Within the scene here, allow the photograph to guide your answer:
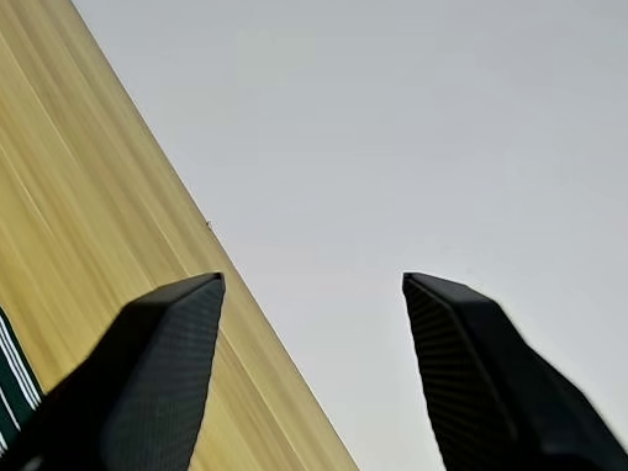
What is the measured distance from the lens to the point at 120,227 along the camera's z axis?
0.51 metres

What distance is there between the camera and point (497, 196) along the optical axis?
71.9cm

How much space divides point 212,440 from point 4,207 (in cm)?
31.5

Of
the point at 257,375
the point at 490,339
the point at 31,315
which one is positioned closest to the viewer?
the point at 490,339

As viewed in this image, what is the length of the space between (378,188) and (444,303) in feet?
2.27

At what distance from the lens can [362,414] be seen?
0.73 metres

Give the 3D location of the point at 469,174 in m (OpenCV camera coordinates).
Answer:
(0.301, -0.118, 0.726)

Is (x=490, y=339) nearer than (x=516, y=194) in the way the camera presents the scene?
Yes

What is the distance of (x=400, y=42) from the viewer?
0.76 metres

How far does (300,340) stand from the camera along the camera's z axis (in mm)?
758

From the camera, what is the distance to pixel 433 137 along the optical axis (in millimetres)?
738

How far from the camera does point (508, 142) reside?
0.72 meters

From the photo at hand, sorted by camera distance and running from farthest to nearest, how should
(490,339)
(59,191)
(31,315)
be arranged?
(59,191)
(31,315)
(490,339)

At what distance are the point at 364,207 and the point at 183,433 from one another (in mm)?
691

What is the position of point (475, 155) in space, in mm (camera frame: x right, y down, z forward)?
(312, -153, 727)

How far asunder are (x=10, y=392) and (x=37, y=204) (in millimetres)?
209

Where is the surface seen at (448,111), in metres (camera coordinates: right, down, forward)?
(0.263, -0.242, 0.738)

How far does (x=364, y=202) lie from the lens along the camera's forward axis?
75.0 centimetres

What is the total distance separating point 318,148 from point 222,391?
1.618 feet

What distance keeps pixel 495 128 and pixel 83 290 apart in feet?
2.39

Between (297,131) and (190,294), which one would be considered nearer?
(190,294)

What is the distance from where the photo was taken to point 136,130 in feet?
2.50
